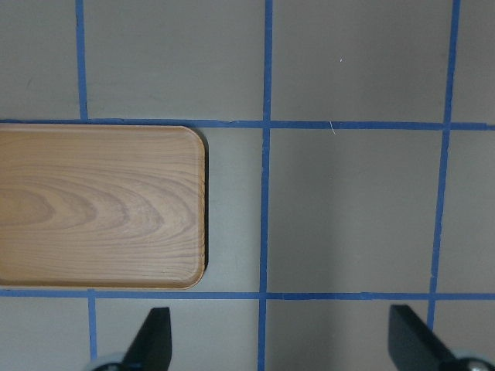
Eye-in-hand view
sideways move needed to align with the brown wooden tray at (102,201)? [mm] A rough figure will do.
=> left: 216 millimetres
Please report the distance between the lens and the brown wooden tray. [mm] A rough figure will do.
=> 490 millimetres
